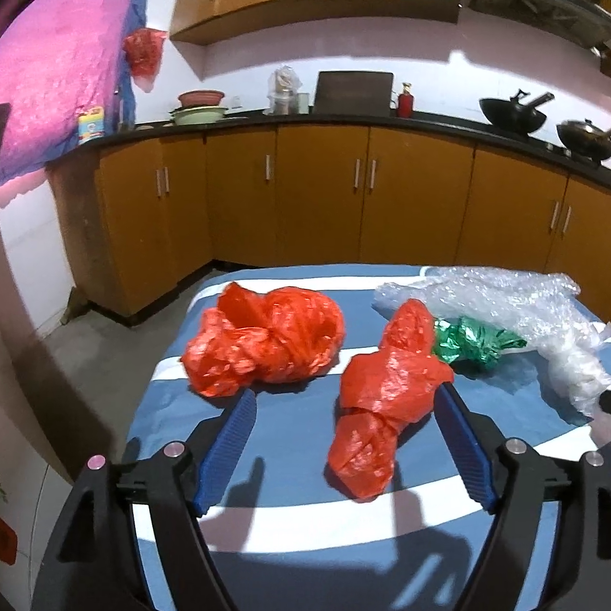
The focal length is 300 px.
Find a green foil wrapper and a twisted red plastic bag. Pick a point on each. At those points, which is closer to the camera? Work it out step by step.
Green foil wrapper: pixel (472, 343), depth ~ 21.5 cm
Twisted red plastic bag: pixel (386, 398), depth ~ 14.8 cm
Comparison: 14.8 < 21.5
Closer: twisted red plastic bag
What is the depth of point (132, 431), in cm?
16.1
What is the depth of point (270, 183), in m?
1.12
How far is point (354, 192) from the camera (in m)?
1.05
